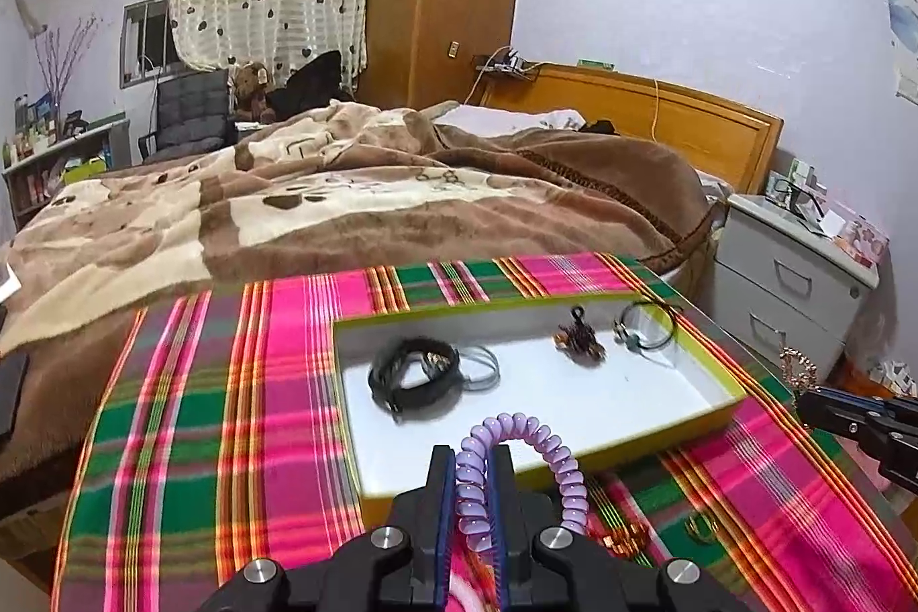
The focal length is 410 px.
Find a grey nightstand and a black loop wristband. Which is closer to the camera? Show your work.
Grey nightstand: at (786, 288), depth ≈ 71.8 cm
Black loop wristband: at (390, 363), depth ≈ 28.0 cm
Compare the depths: 28.0 < 71.8
Closer to the camera: black loop wristband
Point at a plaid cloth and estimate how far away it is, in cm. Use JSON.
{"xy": [211, 460], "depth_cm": 20.9}
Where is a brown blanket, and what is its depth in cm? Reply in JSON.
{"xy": [338, 188], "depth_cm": 79.7}
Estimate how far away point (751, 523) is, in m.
0.21
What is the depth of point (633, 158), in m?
0.86
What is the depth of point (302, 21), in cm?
172.5
